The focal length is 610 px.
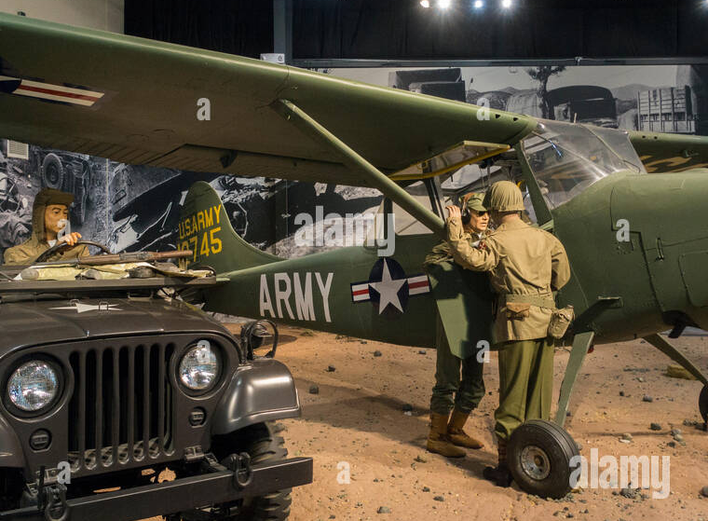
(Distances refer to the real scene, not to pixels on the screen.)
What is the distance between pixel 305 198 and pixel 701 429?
20.9 ft

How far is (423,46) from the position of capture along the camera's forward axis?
31.5 feet

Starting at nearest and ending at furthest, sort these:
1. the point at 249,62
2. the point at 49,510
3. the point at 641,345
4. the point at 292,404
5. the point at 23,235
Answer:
the point at 49,510
the point at 292,404
the point at 249,62
the point at 23,235
the point at 641,345

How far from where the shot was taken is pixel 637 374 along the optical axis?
683cm

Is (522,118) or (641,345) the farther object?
(641,345)

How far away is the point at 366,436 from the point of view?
4.70 metres

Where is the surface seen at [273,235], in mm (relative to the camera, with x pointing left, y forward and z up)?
(1288, 9728, 397)

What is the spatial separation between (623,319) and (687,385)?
3003 mm

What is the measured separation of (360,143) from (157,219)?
17.3ft

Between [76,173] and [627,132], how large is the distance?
6.67m

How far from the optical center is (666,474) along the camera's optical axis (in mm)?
3898

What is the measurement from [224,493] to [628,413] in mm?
4260

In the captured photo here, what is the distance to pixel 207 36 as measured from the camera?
9.76 metres

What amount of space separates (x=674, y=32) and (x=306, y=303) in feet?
25.0

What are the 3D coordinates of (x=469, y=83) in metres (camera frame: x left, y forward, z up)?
(-1.73, 9.27, 2.65)

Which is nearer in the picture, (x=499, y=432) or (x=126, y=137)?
(x=499, y=432)

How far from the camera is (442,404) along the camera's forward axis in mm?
4436

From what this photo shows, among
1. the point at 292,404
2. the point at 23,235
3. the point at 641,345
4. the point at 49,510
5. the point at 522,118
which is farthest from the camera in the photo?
the point at 641,345

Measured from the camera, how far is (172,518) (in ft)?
7.90

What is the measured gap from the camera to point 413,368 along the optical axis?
712cm

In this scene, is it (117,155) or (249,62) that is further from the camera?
(117,155)

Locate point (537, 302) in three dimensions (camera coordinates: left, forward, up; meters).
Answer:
(-1.11, 3.70, -0.25)

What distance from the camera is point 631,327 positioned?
4031 mm
